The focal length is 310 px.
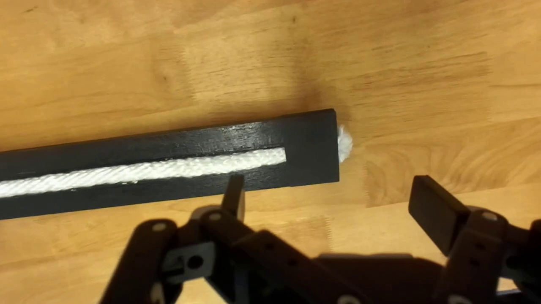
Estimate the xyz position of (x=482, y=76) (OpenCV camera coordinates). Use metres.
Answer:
(0.212, -0.078, 0.314)

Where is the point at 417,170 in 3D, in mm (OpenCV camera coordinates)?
(164, 19, 349)

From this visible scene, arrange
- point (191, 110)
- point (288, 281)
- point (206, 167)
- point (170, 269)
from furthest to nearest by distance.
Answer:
1. point (191, 110)
2. point (206, 167)
3. point (170, 269)
4. point (288, 281)

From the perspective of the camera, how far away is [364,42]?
30.5 centimetres

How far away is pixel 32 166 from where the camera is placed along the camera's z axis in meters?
0.295

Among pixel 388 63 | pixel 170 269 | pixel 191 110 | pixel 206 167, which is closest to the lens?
pixel 170 269

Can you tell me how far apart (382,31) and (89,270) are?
0.452 metres

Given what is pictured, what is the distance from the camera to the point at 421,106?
325 millimetres

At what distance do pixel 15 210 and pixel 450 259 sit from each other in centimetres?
38.2

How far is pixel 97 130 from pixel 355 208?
305 millimetres

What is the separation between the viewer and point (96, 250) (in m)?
0.395

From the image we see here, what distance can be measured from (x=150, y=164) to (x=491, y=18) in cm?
35.0

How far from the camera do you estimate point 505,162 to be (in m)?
0.344

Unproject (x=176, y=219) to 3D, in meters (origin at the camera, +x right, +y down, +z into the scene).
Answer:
(-0.117, 0.079, 0.376)

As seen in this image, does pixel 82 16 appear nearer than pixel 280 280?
No

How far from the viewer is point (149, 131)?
340mm

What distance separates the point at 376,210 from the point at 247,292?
0.978 ft

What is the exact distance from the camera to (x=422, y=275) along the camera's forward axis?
88 millimetres

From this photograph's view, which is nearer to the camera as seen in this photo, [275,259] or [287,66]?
[275,259]

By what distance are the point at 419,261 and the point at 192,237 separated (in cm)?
7.5

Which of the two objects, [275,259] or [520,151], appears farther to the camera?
[520,151]

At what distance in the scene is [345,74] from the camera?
0.316 metres

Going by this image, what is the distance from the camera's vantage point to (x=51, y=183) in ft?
0.986
